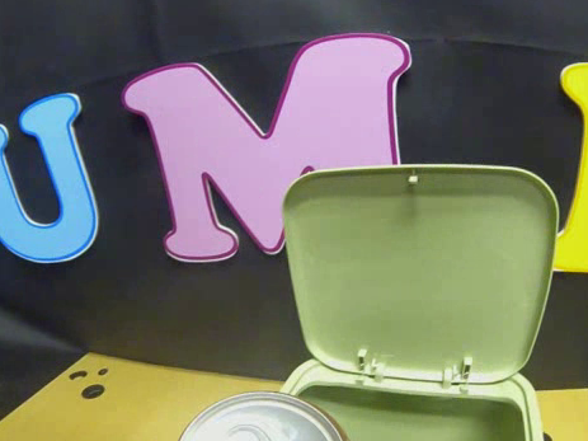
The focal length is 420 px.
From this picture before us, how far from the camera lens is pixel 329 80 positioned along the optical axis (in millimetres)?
409

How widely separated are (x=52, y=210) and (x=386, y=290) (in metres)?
0.53

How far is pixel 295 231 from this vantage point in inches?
11.37

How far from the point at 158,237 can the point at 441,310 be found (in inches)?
16.26

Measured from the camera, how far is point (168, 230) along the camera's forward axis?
21.34 inches

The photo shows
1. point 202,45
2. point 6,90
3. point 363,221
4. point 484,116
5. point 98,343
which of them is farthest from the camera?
point 98,343

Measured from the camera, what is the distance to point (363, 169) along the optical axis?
0.25 metres

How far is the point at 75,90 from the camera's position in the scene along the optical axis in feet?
1.57

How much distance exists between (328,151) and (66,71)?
38.1 centimetres

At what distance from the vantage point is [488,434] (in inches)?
11.31

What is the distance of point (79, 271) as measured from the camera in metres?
0.63

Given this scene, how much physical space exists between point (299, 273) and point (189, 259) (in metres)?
0.30

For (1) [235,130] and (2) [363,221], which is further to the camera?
(1) [235,130]

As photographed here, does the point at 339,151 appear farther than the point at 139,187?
No

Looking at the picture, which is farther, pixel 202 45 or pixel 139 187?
pixel 139 187

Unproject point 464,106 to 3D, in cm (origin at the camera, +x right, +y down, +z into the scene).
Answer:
(17.7, -14.0, 38.3)

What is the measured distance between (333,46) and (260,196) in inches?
8.53

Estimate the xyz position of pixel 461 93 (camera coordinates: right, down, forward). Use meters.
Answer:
(0.173, -0.155, 0.378)

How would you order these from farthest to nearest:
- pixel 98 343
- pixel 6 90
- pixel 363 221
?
pixel 98 343, pixel 6 90, pixel 363 221

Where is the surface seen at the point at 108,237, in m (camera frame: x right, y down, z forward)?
(-0.281, 0.022, 0.574)

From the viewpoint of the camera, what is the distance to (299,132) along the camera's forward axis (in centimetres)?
44.1

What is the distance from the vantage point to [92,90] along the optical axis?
47.4 cm

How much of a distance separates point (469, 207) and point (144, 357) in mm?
732
